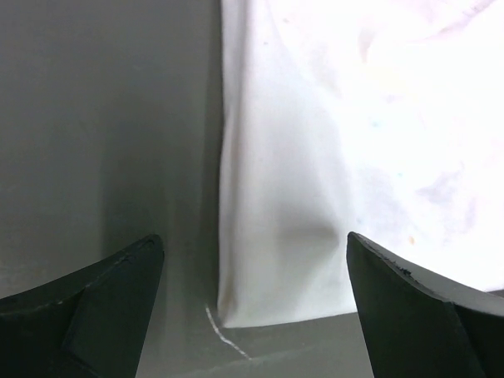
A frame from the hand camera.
Prompt: what is distance of the fabric at [367, 107] to the camera
Response: Looks like 7.2 inches.

Prompt: Looking at the image, is the fabric at [367, 107] situated on the gripper's left or right?
Response: Should be right.

